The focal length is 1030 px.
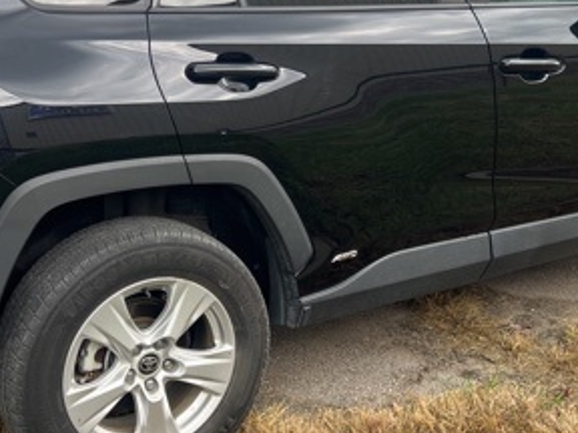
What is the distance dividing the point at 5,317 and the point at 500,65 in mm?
1764

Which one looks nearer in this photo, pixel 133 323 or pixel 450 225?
pixel 133 323

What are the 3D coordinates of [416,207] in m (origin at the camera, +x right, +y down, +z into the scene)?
(0.40, -0.03, 3.28)

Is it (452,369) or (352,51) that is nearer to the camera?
(352,51)

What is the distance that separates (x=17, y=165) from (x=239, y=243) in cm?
88

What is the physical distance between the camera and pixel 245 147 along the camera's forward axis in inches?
112

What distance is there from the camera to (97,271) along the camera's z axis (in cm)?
265

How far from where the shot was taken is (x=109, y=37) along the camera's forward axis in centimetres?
270

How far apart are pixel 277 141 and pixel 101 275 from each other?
2.09 feet

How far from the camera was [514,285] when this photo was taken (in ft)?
14.6

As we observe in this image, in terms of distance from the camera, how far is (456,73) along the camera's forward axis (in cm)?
327

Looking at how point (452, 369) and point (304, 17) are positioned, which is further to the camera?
point (452, 369)

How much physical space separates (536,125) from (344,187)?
82 centimetres

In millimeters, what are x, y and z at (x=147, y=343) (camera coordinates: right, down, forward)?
(-387, 348, 2810)

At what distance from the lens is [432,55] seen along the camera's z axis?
3219 millimetres

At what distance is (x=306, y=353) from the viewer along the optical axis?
3.88 metres

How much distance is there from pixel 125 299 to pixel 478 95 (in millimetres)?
1337

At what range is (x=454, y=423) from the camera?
3.15m

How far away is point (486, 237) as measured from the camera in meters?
3.52

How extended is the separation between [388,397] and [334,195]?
0.83m

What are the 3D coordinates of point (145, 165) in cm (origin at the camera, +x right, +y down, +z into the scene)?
(-38, -14, 270)
